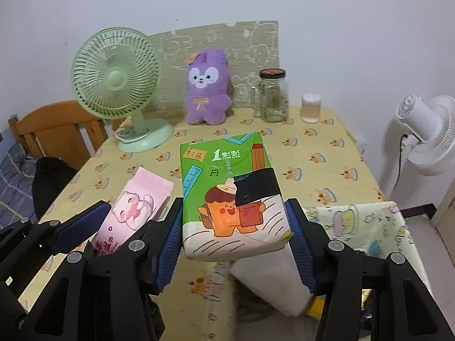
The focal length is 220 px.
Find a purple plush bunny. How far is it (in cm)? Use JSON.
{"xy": [207, 92], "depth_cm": 58.5}
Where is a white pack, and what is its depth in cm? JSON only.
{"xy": [273, 280], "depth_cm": 17.5}
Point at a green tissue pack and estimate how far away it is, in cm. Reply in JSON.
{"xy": [231, 198], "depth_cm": 10.8}
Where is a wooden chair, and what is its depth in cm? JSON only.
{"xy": [53, 127], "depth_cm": 77.8}
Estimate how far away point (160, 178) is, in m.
0.149
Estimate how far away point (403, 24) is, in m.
0.484
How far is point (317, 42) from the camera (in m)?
0.576
